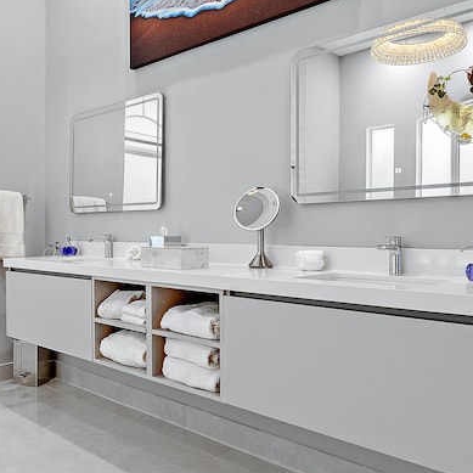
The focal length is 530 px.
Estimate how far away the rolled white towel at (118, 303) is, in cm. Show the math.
Opposite edges: (102, 318), (135, 289)
Real size ~ 18.9 cm
Apparent size = sqrt((135 - 102)**2 + (318 - 289)**2) = 44 px
Depth = focal length * real size / apparent size = 530 * 18.9 / 44 = 227.7 cm
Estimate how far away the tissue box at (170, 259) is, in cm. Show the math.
Opposite edges: (140, 257), (209, 257)
Real size ~ 27.5 cm
Apparent size = 209 - 140 = 69 px
Depth = focal length * real size / apparent size = 530 * 27.5 / 69 = 211.2 cm
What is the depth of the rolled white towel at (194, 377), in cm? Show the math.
Opposite edges: (161, 367), (219, 383)
Real size ~ 21.8 cm
Apparent size = sqrt((219 - 161)**2 + (383 - 367)**2) = 60 px
Depth = focal length * real size / apparent size = 530 * 21.8 / 60 = 192.6 cm
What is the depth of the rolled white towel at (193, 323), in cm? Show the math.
Opposite edges: (160, 320), (219, 321)
Real size ~ 21.5 cm
Apparent size = sqrt((219 - 160)**2 + (321 - 320)**2) = 59 px
Depth = focal length * real size / apparent size = 530 * 21.5 / 59 = 193.1 cm
